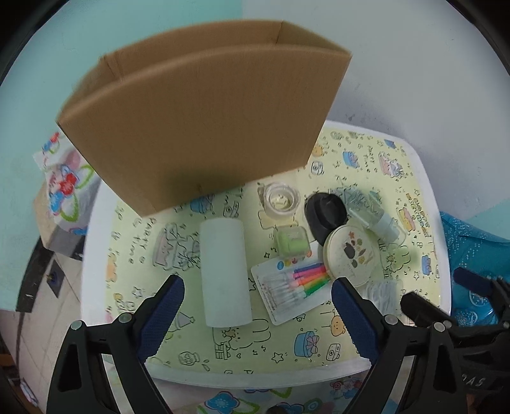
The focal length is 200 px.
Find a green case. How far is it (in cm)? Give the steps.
Location: (291, 242)
Edge pixels: (290, 225), (294, 257)
Apparent span = √((294 − 290)² + (257 − 225)²) = 32 px
Actual span ≈ 3.3 cm
Distance from the camera = focal length × actual span / apparent span = 200 × 3.3 / 32 = 20.6 cm
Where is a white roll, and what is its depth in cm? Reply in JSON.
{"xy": [225, 271], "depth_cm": 17.4}
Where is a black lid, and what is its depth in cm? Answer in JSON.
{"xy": [324, 212], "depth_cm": 20.7}
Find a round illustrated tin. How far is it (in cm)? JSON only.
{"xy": [351, 252], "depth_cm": 19.7}
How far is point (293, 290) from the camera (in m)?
0.181
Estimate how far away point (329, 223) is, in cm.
20.2
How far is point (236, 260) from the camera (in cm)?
17.9
